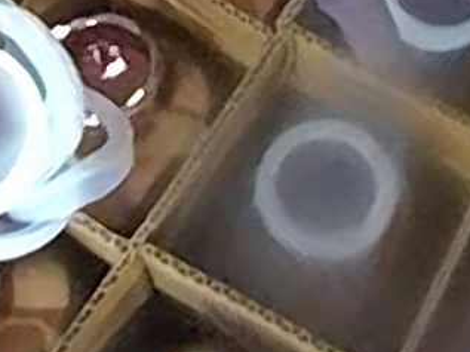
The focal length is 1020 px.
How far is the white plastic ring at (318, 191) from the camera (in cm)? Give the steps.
Opposite edges: (252, 193), (402, 193)
Physical size ≈ 6.2 cm
Apparent size = 402 - 252 = 150 px
Distance from the camera = focal length · physical size / apparent size = 1020 · 6.2 / 150 = 42.2 cm
